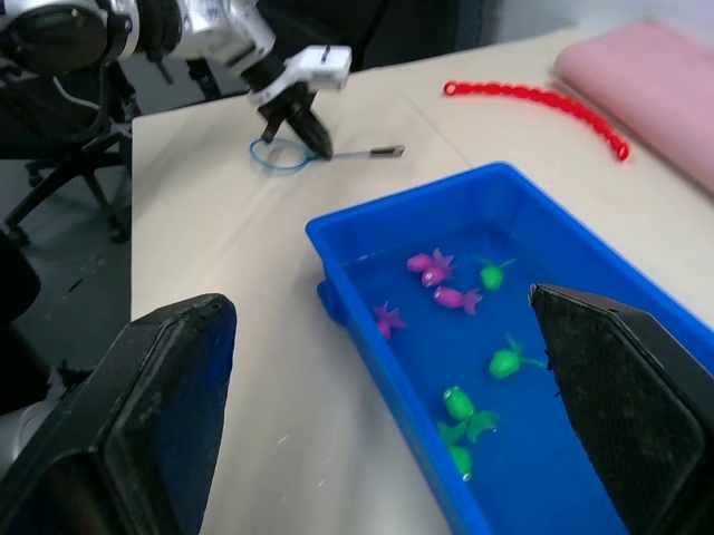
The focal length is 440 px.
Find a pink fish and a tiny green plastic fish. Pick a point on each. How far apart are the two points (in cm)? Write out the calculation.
Pink fish: at (450, 298), depth ≈ 34.4 cm
Tiny green plastic fish: at (507, 361), depth ≈ 30.2 cm
Gap in the image plane ≈ 5.1 cm
Depth gap = 34.4 − 30.2 = 4.2 cm
Distance = √(gap in the image plane² + depth gap²) = √(5.1² + 4.2²) = 6.6 cm
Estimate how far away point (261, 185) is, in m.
0.48
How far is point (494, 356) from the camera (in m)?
0.31
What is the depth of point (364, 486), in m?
0.28
